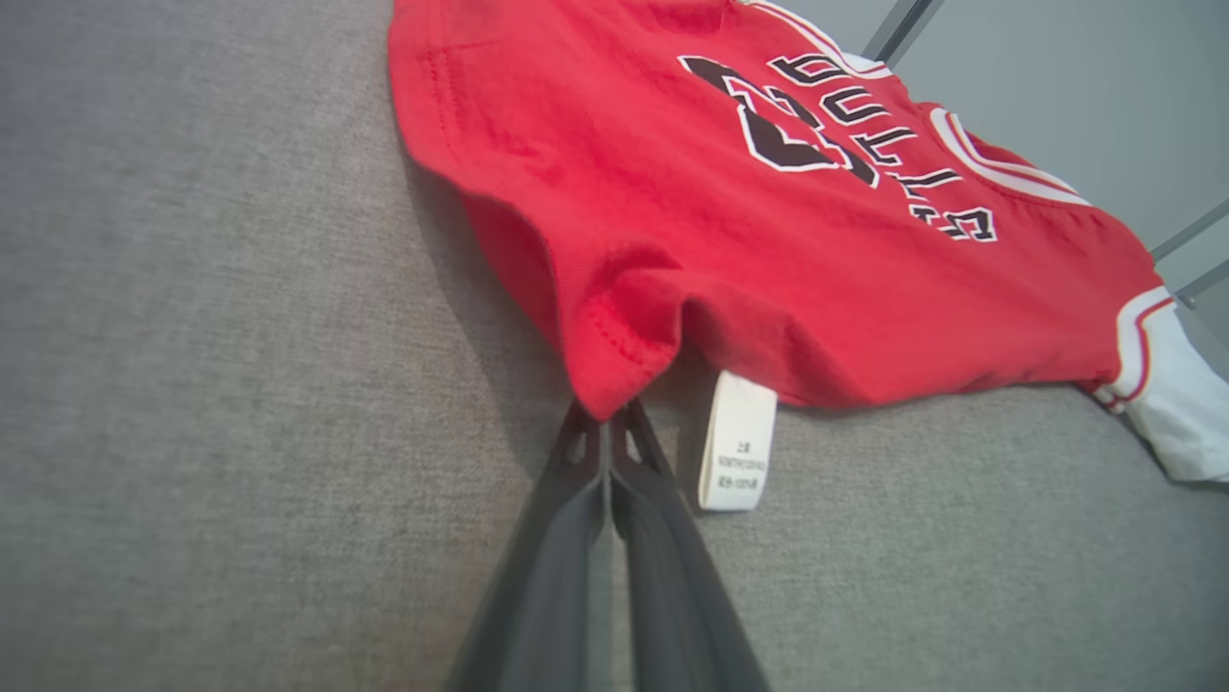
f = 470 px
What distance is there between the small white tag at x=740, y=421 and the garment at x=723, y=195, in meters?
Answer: roughly 0.088 m
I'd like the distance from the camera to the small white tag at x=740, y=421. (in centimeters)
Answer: 11.9 cm from the camera.
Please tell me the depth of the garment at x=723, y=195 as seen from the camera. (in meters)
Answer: Estimated at 0.165 m.
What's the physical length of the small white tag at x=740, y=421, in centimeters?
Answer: It comes to about 3.4 cm.
